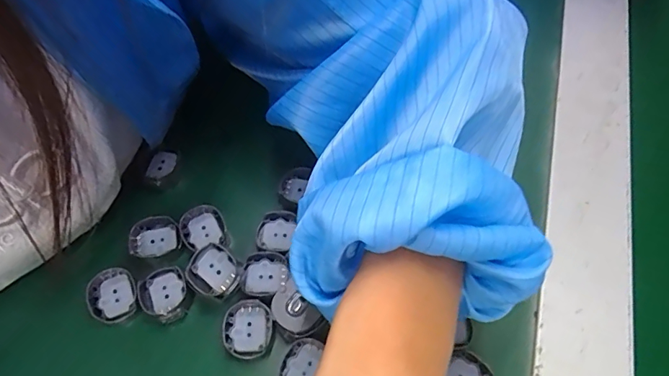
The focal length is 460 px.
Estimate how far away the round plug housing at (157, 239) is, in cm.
26.5
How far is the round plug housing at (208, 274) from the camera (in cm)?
24.7
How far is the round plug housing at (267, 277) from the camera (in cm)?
25.4
